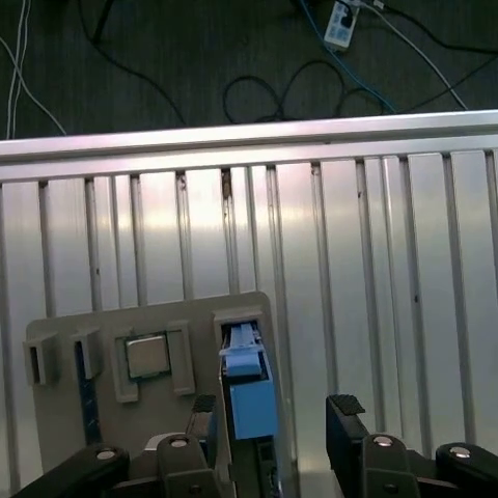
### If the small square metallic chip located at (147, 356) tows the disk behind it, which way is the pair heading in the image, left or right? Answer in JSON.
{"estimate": "left"}

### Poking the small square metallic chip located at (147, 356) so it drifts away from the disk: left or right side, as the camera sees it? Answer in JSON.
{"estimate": "right"}

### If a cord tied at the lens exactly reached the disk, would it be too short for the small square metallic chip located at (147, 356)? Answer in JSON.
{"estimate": "yes"}

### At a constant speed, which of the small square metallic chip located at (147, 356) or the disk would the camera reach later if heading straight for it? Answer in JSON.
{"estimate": "the small square metallic chip"}

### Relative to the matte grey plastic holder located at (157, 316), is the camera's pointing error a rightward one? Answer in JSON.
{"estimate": "yes"}

